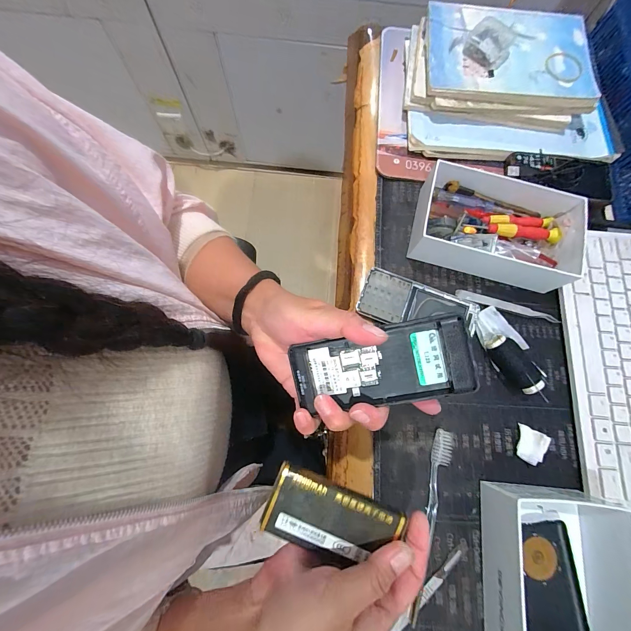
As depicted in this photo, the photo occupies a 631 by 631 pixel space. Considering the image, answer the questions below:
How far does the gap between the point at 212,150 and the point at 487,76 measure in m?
1.086

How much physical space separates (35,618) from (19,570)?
27 mm

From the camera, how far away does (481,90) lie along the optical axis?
353mm

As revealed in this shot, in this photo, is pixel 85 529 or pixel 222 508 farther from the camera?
pixel 222 508

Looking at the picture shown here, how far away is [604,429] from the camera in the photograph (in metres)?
0.302

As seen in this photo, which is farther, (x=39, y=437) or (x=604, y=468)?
(x=604, y=468)

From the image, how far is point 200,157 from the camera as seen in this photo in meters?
1.215

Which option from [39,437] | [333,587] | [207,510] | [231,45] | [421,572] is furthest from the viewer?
[231,45]

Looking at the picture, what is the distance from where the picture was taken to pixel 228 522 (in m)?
0.268

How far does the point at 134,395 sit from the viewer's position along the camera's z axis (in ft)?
0.668

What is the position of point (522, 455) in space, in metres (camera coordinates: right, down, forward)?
(0.209, 0.141, 0.302)

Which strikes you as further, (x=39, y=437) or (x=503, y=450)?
(x=503, y=450)

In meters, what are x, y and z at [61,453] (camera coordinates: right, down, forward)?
(-0.143, 0.078, 0.169)

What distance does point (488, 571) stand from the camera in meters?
0.276

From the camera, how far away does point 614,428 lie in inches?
11.87

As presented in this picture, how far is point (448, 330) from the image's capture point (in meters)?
0.209

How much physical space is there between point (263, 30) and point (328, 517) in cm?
106.0

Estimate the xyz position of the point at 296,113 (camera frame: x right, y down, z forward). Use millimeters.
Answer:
(-62, -679, 1006)

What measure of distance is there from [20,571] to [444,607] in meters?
0.324

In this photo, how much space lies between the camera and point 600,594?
0.878 ft

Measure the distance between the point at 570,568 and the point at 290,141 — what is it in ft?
4.151

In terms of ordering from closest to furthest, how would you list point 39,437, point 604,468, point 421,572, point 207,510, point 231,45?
point 39,437
point 421,572
point 207,510
point 604,468
point 231,45

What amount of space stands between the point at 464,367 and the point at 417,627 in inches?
10.08
